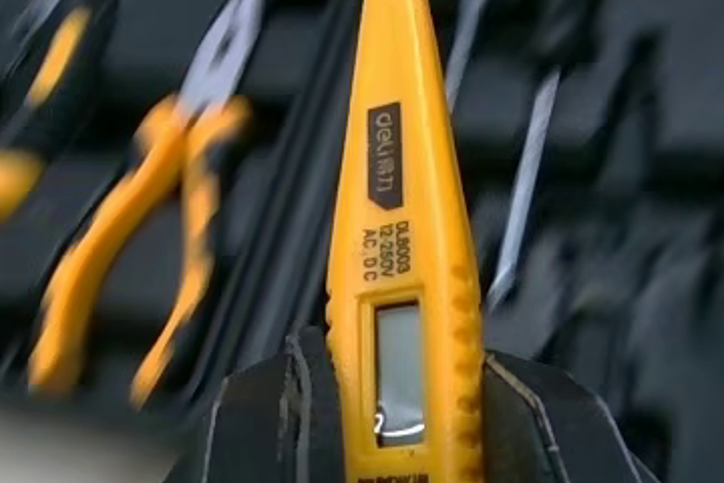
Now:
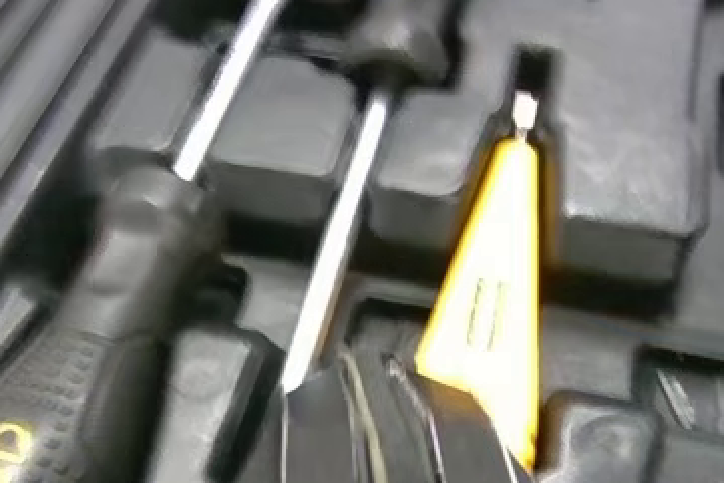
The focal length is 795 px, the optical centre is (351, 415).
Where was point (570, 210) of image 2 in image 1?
[667, 135]
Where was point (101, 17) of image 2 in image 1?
hidden
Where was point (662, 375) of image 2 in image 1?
out of view
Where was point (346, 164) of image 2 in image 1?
[532, 122]
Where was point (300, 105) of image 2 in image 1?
[501, 88]
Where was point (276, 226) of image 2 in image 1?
[492, 163]
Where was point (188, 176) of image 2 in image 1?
hidden
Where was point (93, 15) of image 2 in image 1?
hidden
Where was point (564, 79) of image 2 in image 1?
[663, 50]
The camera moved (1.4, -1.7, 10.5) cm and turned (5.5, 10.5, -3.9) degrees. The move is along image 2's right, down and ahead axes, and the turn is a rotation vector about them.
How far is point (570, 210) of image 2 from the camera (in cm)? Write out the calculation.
Match in image 1: (667, 135)
Lens distortion: small
Corrected for the turn = (667, 135) rotated by (-5.5, -10.5, 3.9) degrees = (516, 246)
Shift in x = 516 - 570 = -54 px
Pixels from centre = 516 - 351 = 165 px
Depth = (focal length * move right - pixels from centre * move ahead) / shift = (795 * 1.4 - 165 * 10.5) / (-54) = (1113 - 1732.5) / (-54) = -619.5 / (-54) = 11.5 cm
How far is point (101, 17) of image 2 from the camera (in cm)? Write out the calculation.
Match in image 1: hidden, so can't triangulate
Estimated depth ~ 14.0 cm
